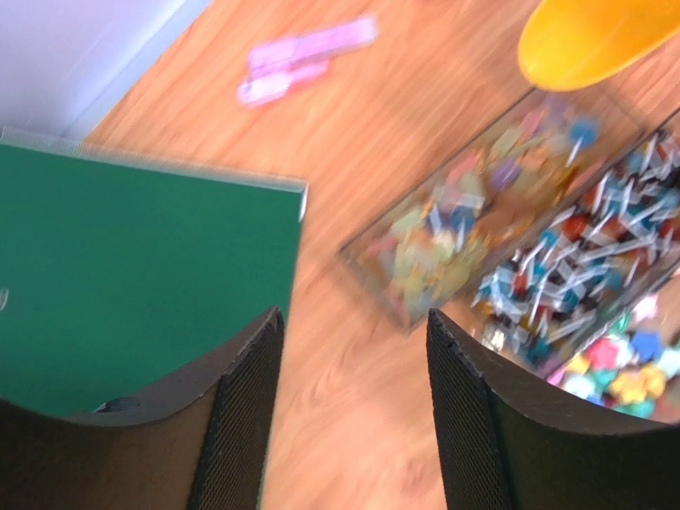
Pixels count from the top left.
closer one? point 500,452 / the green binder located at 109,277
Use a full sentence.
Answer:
Out of point 500,452 and the green binder located at 109,277, closest to the camera is point 500,452.
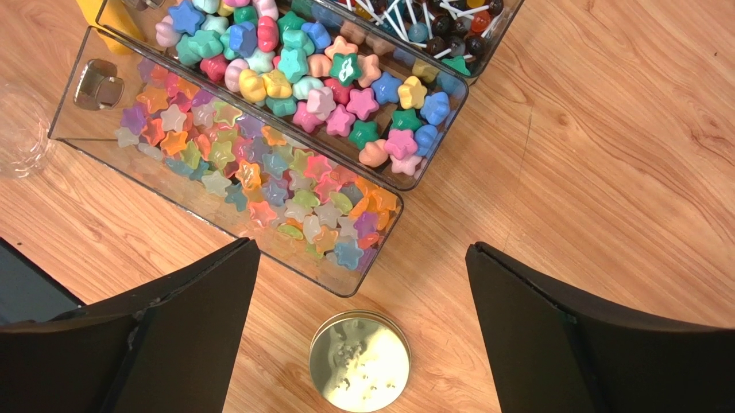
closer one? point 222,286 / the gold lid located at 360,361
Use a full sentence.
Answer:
Out of point 222,286 and the gold lid located at 360,361, closest to the camera is point 222,286.
